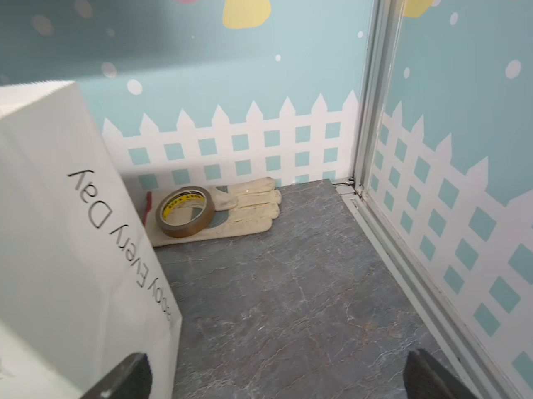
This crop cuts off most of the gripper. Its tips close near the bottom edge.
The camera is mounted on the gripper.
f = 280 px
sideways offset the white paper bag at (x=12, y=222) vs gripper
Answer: left by 4.9 inches
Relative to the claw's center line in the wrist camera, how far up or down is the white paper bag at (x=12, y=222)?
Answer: up by 1.1 inches
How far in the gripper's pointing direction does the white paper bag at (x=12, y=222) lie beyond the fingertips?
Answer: 2.1 inches
